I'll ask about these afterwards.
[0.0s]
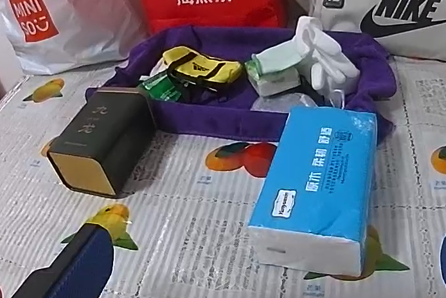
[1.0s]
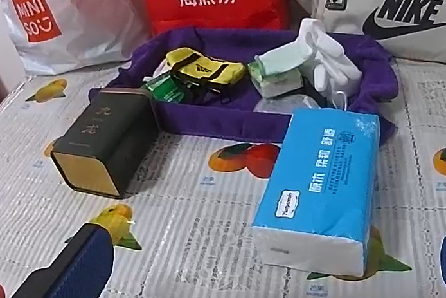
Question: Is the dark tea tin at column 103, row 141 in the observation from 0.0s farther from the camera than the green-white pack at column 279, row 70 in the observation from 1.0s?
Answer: no

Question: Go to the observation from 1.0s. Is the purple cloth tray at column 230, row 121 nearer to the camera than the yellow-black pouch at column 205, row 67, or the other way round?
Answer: the purple cloth tray

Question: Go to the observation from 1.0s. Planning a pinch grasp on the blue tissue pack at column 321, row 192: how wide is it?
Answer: roughly 89 millimetres

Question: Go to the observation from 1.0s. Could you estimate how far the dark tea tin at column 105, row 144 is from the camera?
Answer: roughly 379 millimetres

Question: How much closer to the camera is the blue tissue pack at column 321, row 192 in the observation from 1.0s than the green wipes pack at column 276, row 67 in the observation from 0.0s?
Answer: 166 millimetres

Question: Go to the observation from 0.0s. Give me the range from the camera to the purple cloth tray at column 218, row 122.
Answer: roughly 453 millimetres

